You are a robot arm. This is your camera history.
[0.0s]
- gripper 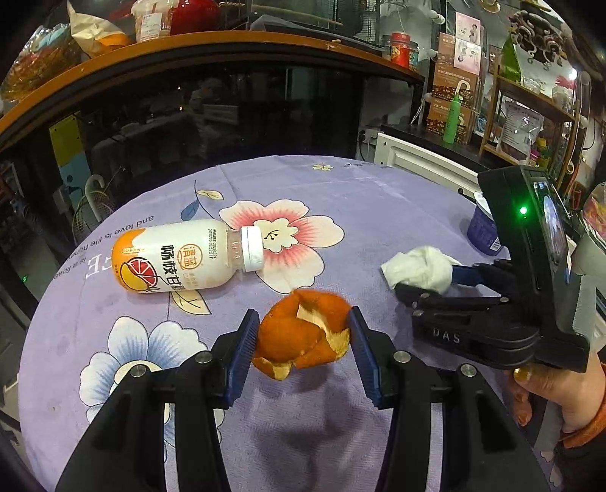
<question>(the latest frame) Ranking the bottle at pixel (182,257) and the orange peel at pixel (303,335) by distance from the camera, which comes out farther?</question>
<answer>bottle</answer>
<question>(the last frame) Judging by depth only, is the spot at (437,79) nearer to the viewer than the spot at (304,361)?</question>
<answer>No</answer>
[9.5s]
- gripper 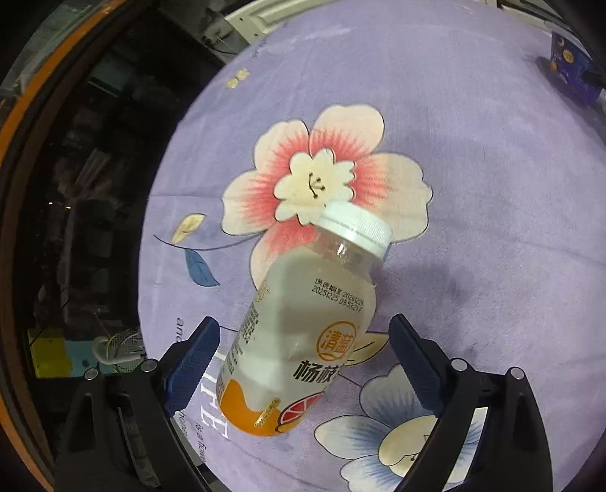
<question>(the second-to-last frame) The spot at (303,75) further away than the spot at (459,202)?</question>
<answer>Yes</answer>
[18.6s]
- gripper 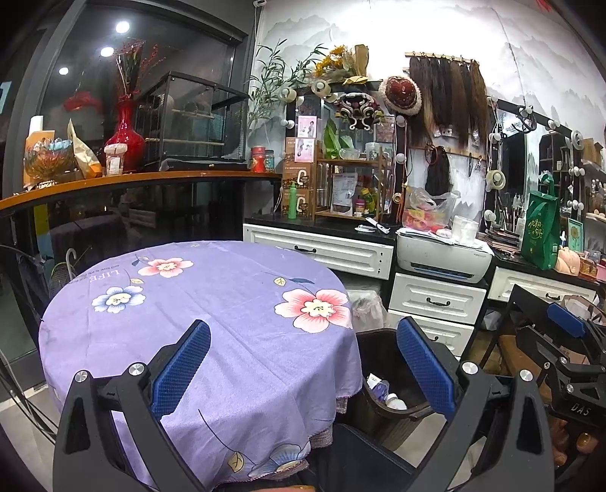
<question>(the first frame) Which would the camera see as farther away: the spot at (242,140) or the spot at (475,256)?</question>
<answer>spot at (242,140)</answer>
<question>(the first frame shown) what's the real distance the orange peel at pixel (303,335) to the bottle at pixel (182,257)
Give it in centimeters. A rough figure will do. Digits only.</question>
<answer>11</answer>
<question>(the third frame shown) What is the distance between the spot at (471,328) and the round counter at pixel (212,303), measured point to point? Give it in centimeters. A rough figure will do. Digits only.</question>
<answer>102</answer>
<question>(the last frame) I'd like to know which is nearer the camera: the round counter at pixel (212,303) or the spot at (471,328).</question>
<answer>round counter at pixel (212,303)</answer>
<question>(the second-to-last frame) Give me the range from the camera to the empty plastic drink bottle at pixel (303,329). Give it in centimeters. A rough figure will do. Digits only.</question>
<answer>8</answer>
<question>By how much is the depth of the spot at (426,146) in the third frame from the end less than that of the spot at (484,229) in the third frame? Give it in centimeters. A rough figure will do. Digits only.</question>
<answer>37</answer>
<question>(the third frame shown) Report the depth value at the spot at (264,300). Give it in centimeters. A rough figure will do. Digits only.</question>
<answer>46</answer>
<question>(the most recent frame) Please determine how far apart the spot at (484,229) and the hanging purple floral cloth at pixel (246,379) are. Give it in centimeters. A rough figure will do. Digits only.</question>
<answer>132</answer>
